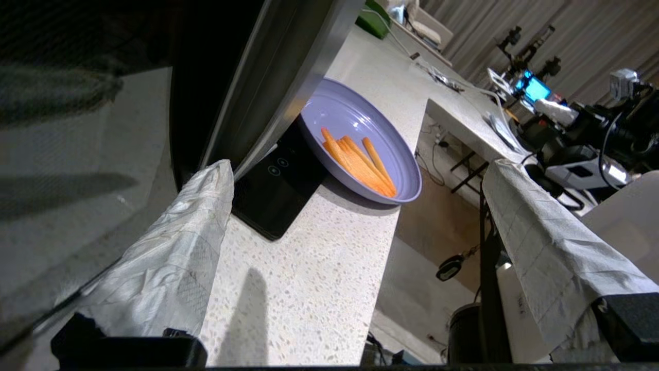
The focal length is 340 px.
Of the surface at (568, 50) and the surface at (474, 343), the lower depth value goes to the surface at (474, 343).
The distance between the lens and the surface at (158, 267) is 2.9 inches.
Seen from the camera, the surface at (512, 139) lies at a depth of 37.4 inches.
In this photo, of the surface at (319, 245) and the surface at (458, 217), the one closer to the camera is the surface at (319, 245).
The distance between the lens and the surface at (616, 35) is 106.7 inches.
